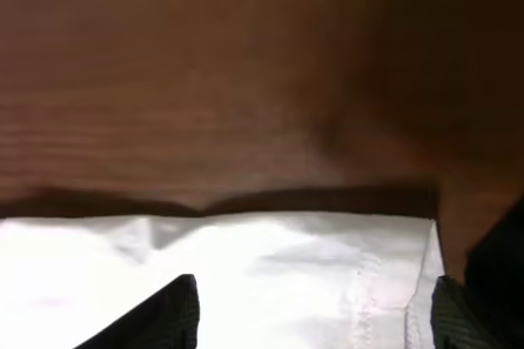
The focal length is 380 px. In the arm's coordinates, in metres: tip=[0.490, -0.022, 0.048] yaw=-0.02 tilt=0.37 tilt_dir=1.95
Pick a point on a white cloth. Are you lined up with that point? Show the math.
White cloth: pixel (316, 280)
Spot straight below the gripper: (334, 248)
Offset right in the picture ≈ -0.008 m
Offset up in the picture ≈ -0.015 m
Picture right, in the arm's axes = (cos(yaw), sin(yaw)) = (cos(-0.02), sin(-0.02)) = (1.000, -0.020)
Picture up, in the arm's axes = (-sin(yaw), cos(yaw)) = (0.020, 1.000)
Move = offset right × picture right + offset up × picture up = -0.008 × (1.000, -0.020) + (-0.015) × (0.020, 1.000) = (-0.008, -0.015) m
New position = tip + move = (0.490, -0.022) + (-0.008, -0.015) = (0.482, -0.037) m
Distance to move = √((-0.008)² + (-0.015)²) = 0.017 m
Lined up (within 0.02 m)? 0.017 < 0.02, so yes
